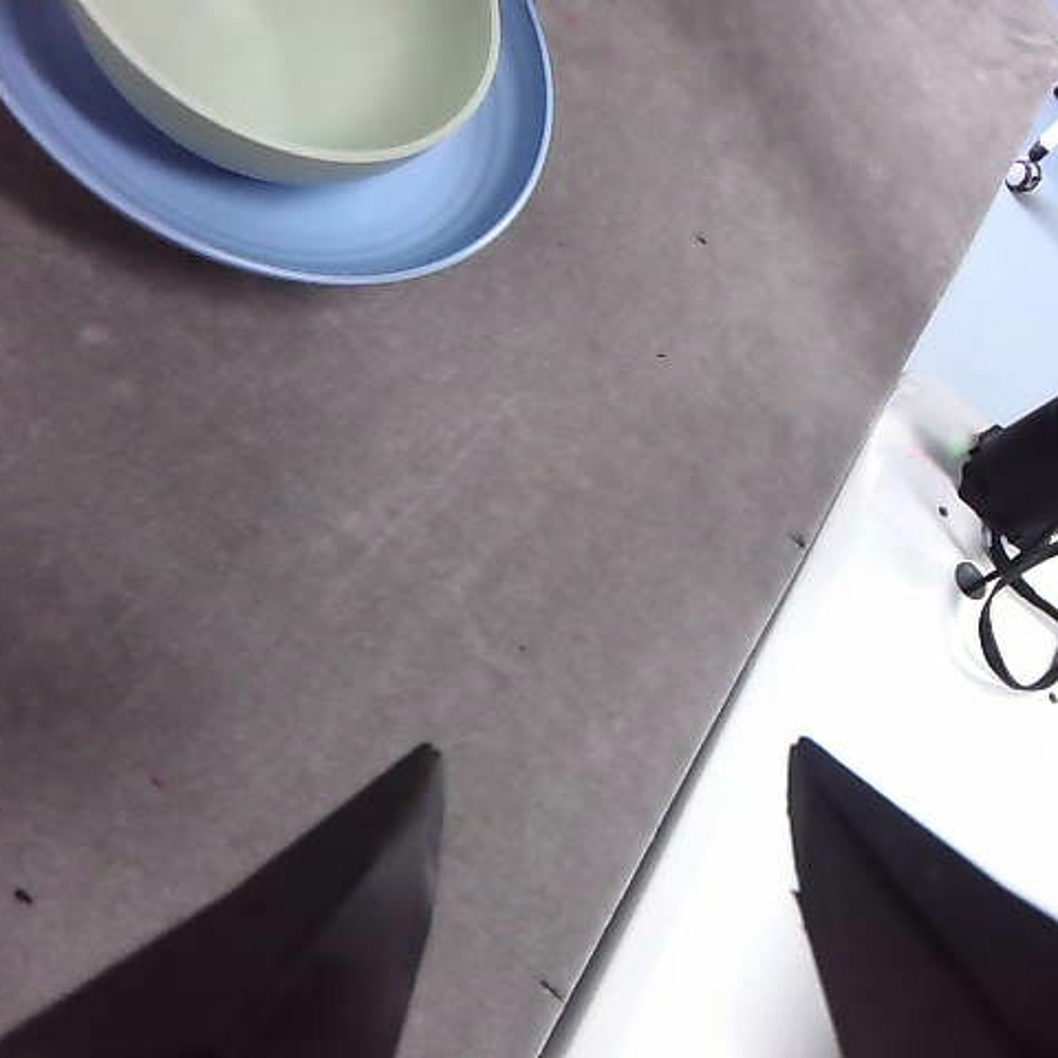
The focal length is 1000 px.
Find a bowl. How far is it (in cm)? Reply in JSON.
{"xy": [281, 89], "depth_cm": 40.3}
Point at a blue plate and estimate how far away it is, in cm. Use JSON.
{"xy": [413, 219], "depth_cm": 41.1}
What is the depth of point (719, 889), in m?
0.372
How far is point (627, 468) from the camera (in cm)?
42.5
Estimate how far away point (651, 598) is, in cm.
40.5
